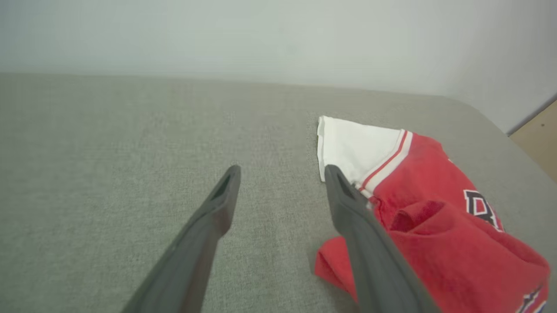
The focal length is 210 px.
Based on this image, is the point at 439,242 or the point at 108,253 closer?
the point at 439,242

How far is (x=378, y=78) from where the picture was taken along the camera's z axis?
1.901ft

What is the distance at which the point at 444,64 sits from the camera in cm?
58.8

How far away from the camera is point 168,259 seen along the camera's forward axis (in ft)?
0.20

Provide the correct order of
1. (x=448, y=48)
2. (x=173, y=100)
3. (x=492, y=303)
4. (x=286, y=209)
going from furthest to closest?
1. (x=448, y=48)
2. (x=173, y=100)
3. (x=286, y=209)
4. (x=492, y=303)

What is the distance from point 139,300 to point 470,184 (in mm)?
273

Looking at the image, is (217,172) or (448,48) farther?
(448,48)

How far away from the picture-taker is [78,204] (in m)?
0.16

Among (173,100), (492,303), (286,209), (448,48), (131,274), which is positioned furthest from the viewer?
(448,48)

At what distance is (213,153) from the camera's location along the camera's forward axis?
22.1cm

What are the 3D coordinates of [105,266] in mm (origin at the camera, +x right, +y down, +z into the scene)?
(-122, 70, 143)

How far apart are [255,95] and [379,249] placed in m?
0.28

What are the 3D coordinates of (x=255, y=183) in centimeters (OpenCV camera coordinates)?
(-2.3, 1.7, 20.8)

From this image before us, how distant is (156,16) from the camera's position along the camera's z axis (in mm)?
363

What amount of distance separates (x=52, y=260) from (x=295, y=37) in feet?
1.64

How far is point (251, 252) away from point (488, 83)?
3.173 feet

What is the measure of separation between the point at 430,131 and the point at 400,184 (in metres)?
0.22

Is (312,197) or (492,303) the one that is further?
(312,197)

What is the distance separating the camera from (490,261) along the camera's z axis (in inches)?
4.31

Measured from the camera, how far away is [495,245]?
0.11m

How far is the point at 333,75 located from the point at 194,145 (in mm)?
446

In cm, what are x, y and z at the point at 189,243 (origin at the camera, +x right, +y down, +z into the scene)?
(-2.9, 2.5, 6.8)

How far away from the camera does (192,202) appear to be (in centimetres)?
18.3
